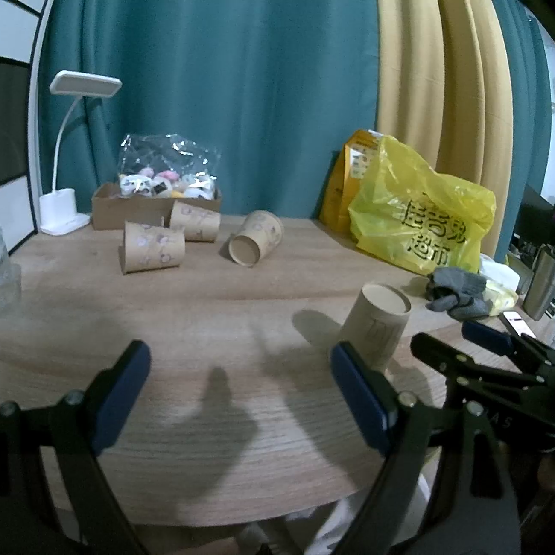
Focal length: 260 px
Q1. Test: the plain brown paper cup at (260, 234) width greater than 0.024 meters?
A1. yes

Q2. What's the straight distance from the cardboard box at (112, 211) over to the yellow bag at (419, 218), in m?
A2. 0.613 meters

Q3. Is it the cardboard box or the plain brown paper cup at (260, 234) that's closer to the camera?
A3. the plain brown paper cup

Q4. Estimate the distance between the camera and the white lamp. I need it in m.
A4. 0.450 meters

